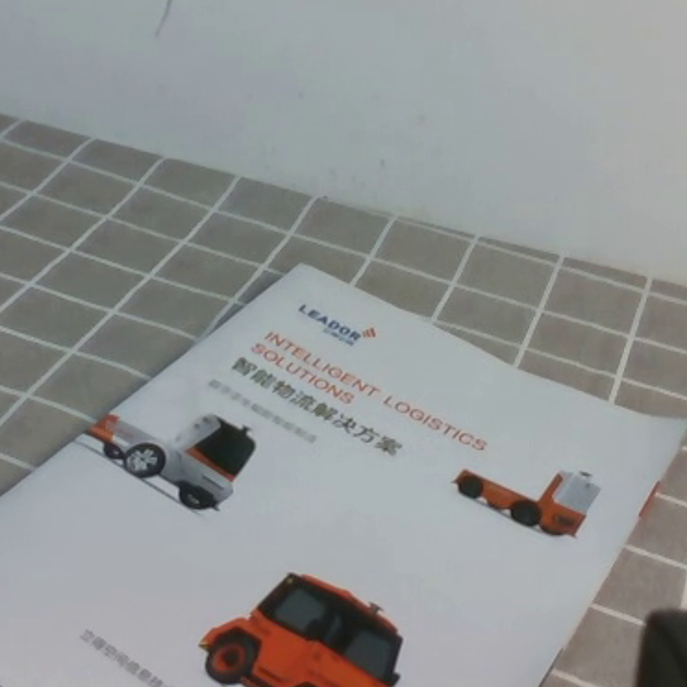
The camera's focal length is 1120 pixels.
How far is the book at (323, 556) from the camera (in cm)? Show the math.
Physical size ~ 21.9 cm
Edge pixels: (96, 421), (538, 685)
Apparent size = sqrt((538 - 96)**2 + (685 - 421)**2) = 515 px
Depth = focal length * physical size / apparent size = 1120 * 21.9 / 515 = 47.6 cm
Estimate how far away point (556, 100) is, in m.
0.605
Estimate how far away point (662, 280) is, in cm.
65.1
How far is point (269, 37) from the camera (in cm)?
64.2
